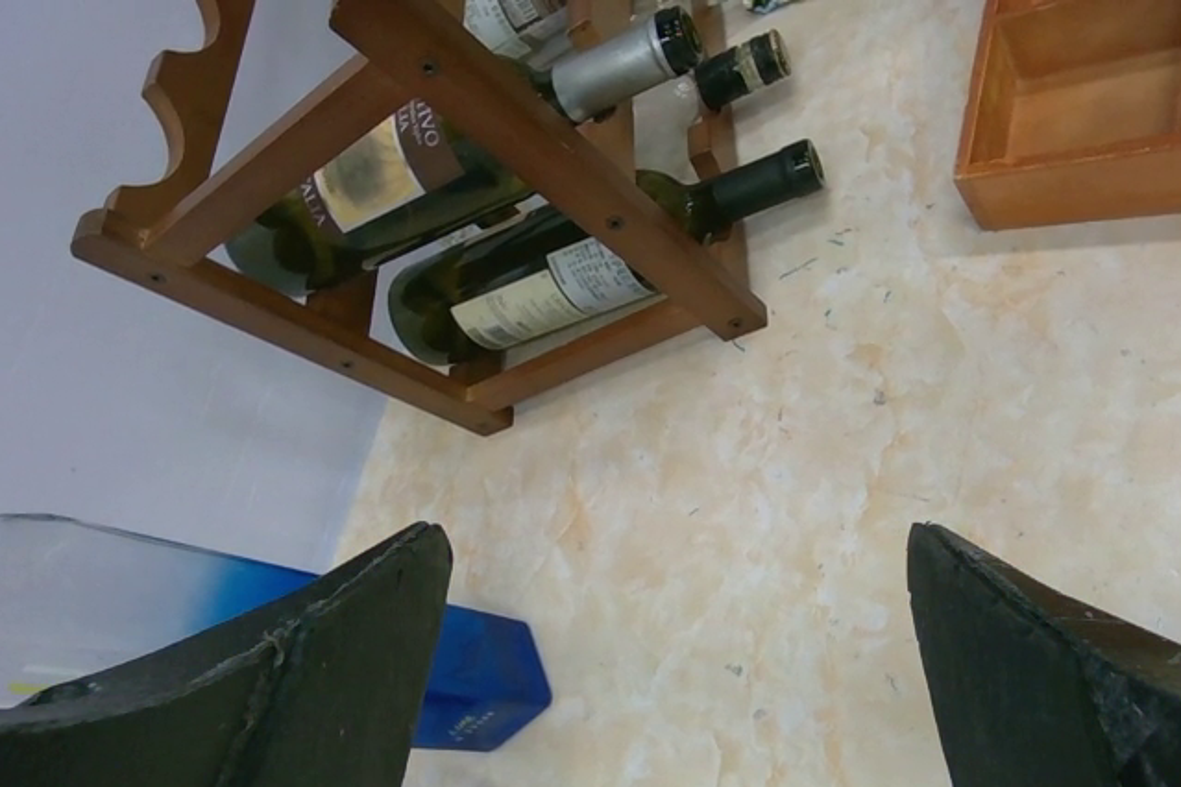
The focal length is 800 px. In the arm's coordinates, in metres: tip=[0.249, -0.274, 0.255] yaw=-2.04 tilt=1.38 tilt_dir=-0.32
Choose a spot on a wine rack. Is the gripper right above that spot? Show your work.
Wine rack: at (146, 239)
Going straight down, the gripper lands at: (1036, 699)
Offset right in the picture ≈ -0.292 m
Offset up in the picture ≈ 0.204 m
Picture right, in the arm's axes = (cos(yaw), sin(yaw)) = (cos(-2.04), sin(-2.04)) = (-0.452, -0.892)
Picture up, in the arm's axes = (-sin(yaw), cos(yaw)) = (0.892, -0.452)
Move = offset right × picture right + offset up × picture up = -0.292 × (-0.452, -0.892) + 0.204 × (0.892, -0.452) = (0.314, 0.168) m
Goal = tip + move = (0.249, -0.274) + (0.314, 0.168) = (0.563, -0.106) m
Distance to move = √(0.314² + 0.168²) = 0.356 m
Lined up (within 0.02 m)? 0.356 ≥ 0.02, so no
